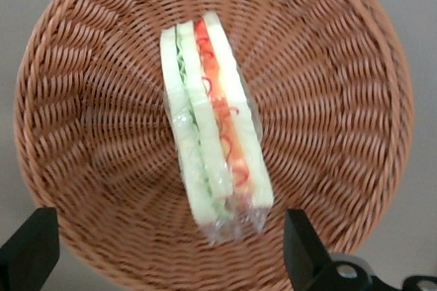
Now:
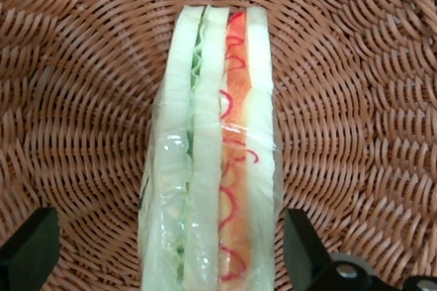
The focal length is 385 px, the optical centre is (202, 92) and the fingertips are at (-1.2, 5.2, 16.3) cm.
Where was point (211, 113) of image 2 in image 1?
[200, 94]
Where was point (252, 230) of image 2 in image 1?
[246, 153]
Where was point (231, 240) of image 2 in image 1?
[235, 163]
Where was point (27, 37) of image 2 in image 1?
[68, 91]
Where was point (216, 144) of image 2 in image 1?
[209, 111]
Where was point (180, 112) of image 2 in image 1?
[180, 100]
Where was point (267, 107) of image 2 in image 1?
[235, 77]
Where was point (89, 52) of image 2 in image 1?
[112, 86]
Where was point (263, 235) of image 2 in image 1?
[254, 154]
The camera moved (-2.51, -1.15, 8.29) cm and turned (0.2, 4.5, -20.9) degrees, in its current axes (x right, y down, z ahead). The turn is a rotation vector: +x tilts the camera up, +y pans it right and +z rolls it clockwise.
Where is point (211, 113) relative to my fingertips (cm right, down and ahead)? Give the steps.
Match in image 1: (200, 94)
Lens distortion: small
Corrected for the turn = (200, 94) rotated by (-0.2, -4.5, 20.9) degrees = (170, 89)
Shift in x = 170 - 211 = -41 px
Pixels from centre = 170 - 202 = -32 px
Depth = (focal length * move right - pixels from centre * move ahead) / shift = (385 * (-2.51) - (-32) * 8.29) / (-41) = (-966.35 - (-265.28)) / (-41) = -701.07 / (-41) = 17.1 cm
Right of the camera = (x - centre x) * depth / focal length = (211 - 202) * 17.1 / 385 = 0.4 cm
Down from the camera = (y - centre y) * depth / focal length = (113 - 92) * 17.1 / 385 = 0.9 cm
From the fingertips = (right, down, depth) - fingertips = (0.4, 0.9, 17.1) - (-1.2, 5.2, 16.3) = (1.6, -4.3, 0.8) cm
Is that point where the fingertips would close? no
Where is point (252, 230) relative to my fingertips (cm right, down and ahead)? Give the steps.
Match in image 1: (246, 153)
Lens distortion: small
Corrected for the turn = (246, 153) rotated by (-0.2, -4.5, 20.9) degrees = (191, 160)
Shift in y = 160 - 230 = -70 px
Pixels from centre = 160 - 92 = 68 px
Depth = (focal length * move down - pixels from centre * move ahead) / shift = (385 * (-1.15) - 68 * 8.29) / (-70) = (-442.75 - 563.72) / (-70) = -1006.47 / (-70) = 14.4 cm
Right of the camera = (x - centre x) * depth / focal length = (252 - 202) * 14.4 / 385 = 1.9 cm
Down from the camera = (y - centre y) * depth / focal length = (230 - 92) * 14.4 / 385 = 5.2 cm
From the fingertips = (right, down, depth) - fingertips = (1.9, 5.2, 14.4) - (-1.2, 5.2, 16.3) = (3.1, 0.0, -1.9) cm
Is that point where the fingertips would close? maybe
